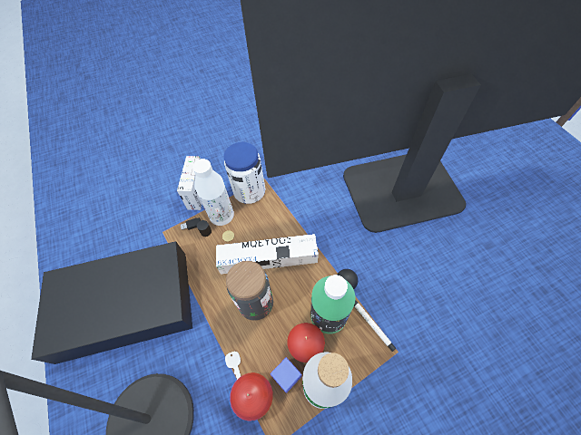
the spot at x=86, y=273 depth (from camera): 571 mm
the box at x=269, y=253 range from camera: 599 mm
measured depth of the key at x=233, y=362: 541 mm
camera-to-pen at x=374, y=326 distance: 557 mm
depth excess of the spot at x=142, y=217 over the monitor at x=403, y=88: 234 mm
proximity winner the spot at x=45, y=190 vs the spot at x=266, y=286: the spot at x=266, y=286
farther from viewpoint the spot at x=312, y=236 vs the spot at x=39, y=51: the spot at x=39, y=51
